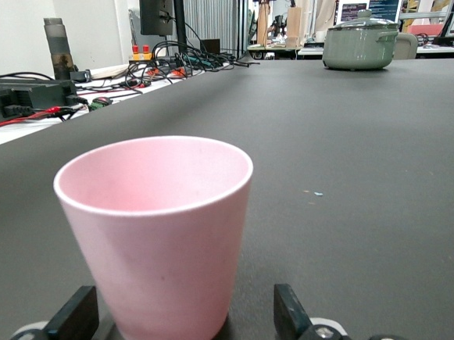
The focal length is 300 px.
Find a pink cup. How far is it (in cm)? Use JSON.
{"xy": [159, 262], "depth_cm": 9.9}
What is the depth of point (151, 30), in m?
1.193
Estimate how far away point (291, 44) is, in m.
2.916
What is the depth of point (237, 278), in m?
0.177
